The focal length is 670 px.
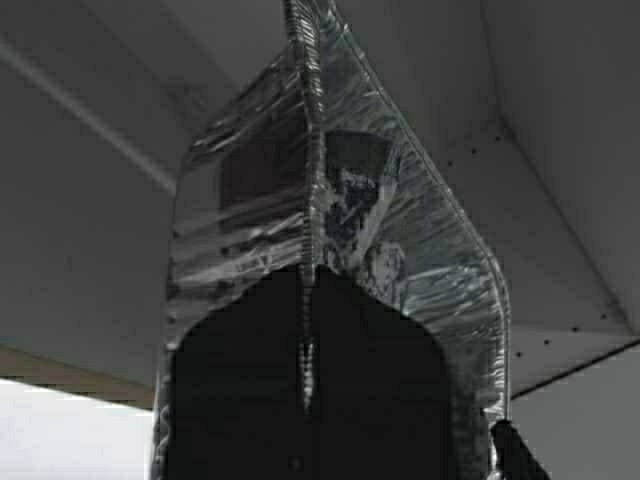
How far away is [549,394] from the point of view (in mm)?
735

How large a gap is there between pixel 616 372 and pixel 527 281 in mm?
141

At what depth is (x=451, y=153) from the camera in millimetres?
878

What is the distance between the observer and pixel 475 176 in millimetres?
856

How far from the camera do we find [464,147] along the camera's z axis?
0.88 m

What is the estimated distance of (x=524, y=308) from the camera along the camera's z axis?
776 millimetres

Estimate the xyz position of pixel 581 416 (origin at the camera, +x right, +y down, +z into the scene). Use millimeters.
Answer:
(278, 169, 719)

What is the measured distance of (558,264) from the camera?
0.78m

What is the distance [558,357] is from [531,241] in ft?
0.48

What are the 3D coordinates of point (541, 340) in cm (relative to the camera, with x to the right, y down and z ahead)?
(24.7, 9.0, 75.7)

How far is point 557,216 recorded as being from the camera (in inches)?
31.53

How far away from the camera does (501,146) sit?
0.86 meters

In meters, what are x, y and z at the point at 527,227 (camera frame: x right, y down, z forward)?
(0.248, -0.042, 0.810)

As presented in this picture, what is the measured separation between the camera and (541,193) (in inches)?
32.20

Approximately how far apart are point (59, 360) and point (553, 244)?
0.66 m

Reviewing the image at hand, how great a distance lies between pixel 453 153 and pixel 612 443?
1.324 feet

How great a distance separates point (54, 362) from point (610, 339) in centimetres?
63.8
